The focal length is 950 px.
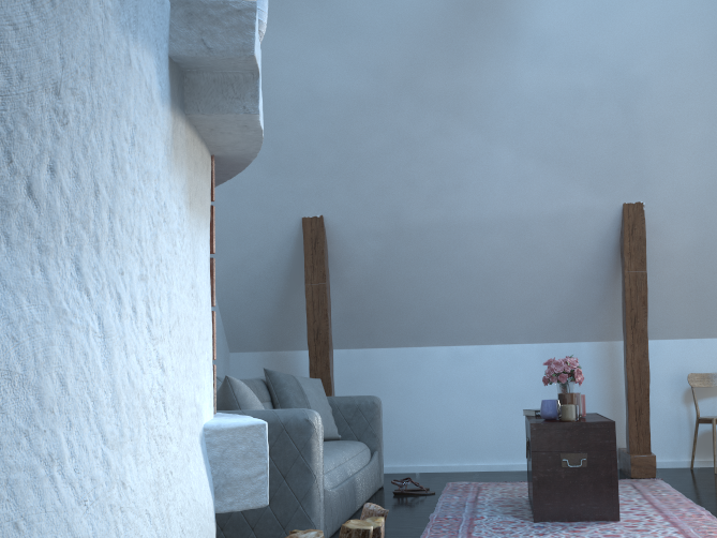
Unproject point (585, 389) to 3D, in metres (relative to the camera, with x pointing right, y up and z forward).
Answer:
(1.71, -0.91, 7.06)

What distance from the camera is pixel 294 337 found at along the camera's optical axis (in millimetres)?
7344

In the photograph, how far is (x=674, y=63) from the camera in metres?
5.80

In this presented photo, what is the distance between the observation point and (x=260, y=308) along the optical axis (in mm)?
7215

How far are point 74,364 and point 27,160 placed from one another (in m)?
0.35

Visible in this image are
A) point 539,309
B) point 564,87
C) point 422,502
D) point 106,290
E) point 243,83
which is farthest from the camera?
point 539,309

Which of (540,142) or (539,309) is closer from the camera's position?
(540,142)

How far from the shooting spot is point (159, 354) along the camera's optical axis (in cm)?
191

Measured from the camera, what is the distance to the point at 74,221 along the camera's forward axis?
1.71m

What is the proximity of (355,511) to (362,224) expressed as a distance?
2.23m

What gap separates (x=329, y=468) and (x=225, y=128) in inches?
111

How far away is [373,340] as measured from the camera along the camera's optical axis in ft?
23.9

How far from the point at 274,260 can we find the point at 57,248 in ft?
17.4

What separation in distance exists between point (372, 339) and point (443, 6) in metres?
2.65

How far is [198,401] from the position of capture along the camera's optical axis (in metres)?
2.24

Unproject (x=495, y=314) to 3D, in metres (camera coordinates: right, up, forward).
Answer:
(1.02, -0.34, 7.03)

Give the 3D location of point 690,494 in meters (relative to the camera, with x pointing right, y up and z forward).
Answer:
(1.95, -1.32, 5.46)

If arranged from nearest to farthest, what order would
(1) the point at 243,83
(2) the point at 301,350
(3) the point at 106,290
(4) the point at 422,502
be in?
1. (3) the point at 106,290
2. (1) the point at 243,83
3. (4) the point at 422,502
4. (2) the point at 301,350

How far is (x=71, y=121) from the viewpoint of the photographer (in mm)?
1729

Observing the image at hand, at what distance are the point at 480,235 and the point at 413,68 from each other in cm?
133

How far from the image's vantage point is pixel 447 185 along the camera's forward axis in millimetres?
6455

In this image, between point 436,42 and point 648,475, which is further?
point 648,475
